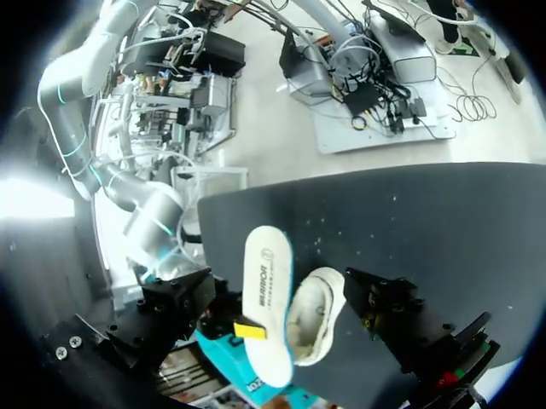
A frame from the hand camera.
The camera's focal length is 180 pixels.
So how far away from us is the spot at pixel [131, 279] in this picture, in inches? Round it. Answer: Around 132 in.
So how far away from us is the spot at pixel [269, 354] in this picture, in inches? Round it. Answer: Around 7 in.
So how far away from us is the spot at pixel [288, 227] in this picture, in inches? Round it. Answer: Around 14 in.
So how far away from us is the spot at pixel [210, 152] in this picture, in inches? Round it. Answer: Around 82 in.
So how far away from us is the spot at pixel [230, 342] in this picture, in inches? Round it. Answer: Around 15 in.
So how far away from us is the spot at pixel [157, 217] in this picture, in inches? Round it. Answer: Around 12 in.
